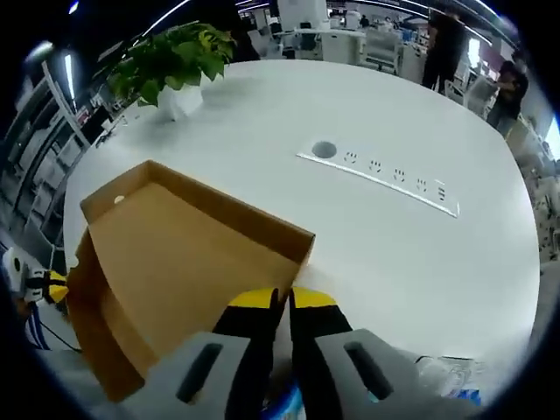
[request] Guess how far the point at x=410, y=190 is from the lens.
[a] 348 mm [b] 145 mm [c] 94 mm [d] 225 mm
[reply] d
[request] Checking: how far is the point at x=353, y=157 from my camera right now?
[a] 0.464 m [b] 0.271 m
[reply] b
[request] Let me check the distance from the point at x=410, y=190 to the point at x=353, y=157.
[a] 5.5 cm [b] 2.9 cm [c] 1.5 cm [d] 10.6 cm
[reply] d
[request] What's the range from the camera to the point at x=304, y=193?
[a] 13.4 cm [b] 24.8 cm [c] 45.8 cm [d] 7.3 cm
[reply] b
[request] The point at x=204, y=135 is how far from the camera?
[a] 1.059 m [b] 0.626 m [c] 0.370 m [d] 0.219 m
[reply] c
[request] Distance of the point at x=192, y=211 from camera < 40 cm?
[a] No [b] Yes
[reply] b
